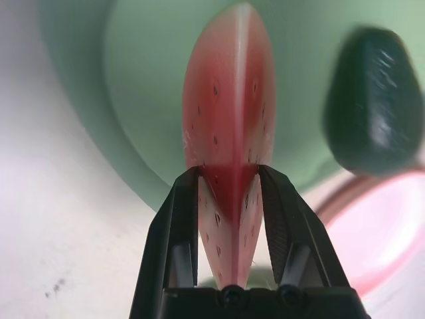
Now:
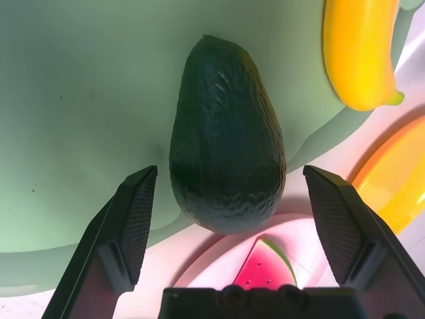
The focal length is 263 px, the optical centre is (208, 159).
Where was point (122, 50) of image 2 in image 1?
[287, 43]
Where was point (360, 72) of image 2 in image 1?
out of view
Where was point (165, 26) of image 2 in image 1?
[317, 20]
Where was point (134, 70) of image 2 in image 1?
[293, 57]
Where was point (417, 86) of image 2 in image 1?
out of view
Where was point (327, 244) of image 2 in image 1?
on the gripper
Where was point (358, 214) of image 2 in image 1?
on the gripper
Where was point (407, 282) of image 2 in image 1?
on the gripper
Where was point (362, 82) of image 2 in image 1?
out of view
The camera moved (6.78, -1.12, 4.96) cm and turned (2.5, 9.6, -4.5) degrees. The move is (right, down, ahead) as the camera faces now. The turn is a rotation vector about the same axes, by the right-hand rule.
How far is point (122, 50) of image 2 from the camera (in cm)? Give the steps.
Same point in image 1: (287, 43)
Lens distortion: small
With the camera's turn undone = (287, 43) rotated by (-2.5, -9.6, 4.5) degrees = (248, 65)
Shift in x = 248 - 122 = 126 px
Pixels from centre = 248 - 208 = 40 px
Depth = (focal length * move right - pixels from centre * move ahead) / shift = (263 * 6.78 - 40 * 4.96) / 126 = (1783.14 - 198.4) / 126 = 1584.74 / 126 = 12.6 cm
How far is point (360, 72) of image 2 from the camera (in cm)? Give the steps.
Same point in image 1: out of view, so can't triangulate
Depth: about 15.8 cm
